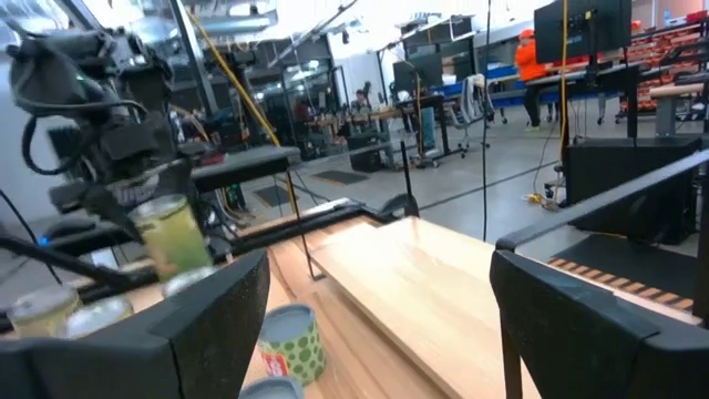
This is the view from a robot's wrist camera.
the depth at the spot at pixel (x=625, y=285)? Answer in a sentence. The spot at pixel (x=625, y=285) lies at roughly 167.1 cm from the camera.
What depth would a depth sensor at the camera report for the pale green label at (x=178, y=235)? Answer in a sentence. The pale green label at (x=178, y=235) appears at a camera distance of 42.4 cm.
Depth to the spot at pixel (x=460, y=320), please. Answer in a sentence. The spot at pixel (x=460, y=320) appears at a camera distance of 33.7 cm.
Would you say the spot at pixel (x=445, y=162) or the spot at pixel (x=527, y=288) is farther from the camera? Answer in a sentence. Comparing the spot at pixel (x=527, y=288) and the spot at pixel (x=445, y=162), the more distant object is the spot at pixel (x=445, y=162).
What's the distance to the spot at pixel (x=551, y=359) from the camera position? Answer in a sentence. Measured from the camera, the spot at pixel (x=551, y=359) is 8.1 cm away.
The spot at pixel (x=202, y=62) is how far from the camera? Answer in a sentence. The estimated depth of the spot at pixel (x=202, y=62) from the camera is 100.5 cm.
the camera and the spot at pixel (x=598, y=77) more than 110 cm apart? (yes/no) yes
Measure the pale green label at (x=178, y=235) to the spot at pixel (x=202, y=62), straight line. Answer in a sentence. The estimated distance from the spot at pixel (x=202, y=62) to the pale green label at (x=178, y=235) is 75.5 cm.
